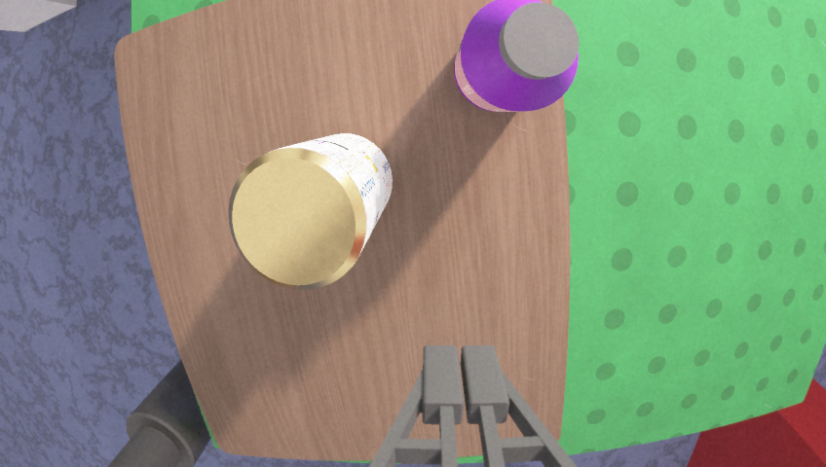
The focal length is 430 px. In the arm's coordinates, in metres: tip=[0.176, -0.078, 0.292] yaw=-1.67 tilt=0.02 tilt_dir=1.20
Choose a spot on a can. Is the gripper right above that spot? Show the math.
Can: pixel (309, 209)
Going straight down, the gripper lands at: (444, 202)
Gap right in the picture ~ -0.061 m
Gap up in the picture ~ 0.021 m
Picture right, in the arm's axes = (cos(yaw), sin(yaw)) = (cos(-1.67), sin(-1.67)) = (-0.099, -0.995)
Picture up, in the arm's axes = (-sin(yaw), cos(yaw)) = (0.995, -0.099)
Move = gap right * picture right + gap up * picture up = -0.061 * (-0.099, -0.995) + 0.021 * (0.995, -0.099) = (0.027, 0.059) m
New position = tip + move = (0.176, -0.078) + (0.027, 0.059) = (0.203, -0.019) m
Length of the move = sqrt(0.027**2 + 0.059**2) = 0.065 m
Lined up (within 0.02 m)? 0.065 >= 0.02, so no
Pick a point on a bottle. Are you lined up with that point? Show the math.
Bottle: pixel (518, 50)
Going straight down, the gripper lands at: (444, 202)
Gap right in the picture ~ 0.023 m
Gap up in the picture ~ 0.088 m
Picture right, in the arm's axes = (cos(yaw), sin(yaw)) = (cos(-1.67), sin(-1.67)) = (-0.099, -0.995)
Picture up, in the arm's axes = (-sin(yaw), cos(yaw)) = (0.995, -0.099)
Move = gap right * picture right + gap up * picture up = 0.023 * (-0.099, -0.995) + 0.088 * (0.995, -0.099) = (0.085, -0.032) m
New position = tip + move = (0.176, -0.078) + (0.085, -0.032) = (0.261, -0.110) m
Length of the move = sqrt(0.085**2 + (-0.032)**2) = 0.091 m
Lined up (within 0.02 m)? 0.091 >= 0.02, so no
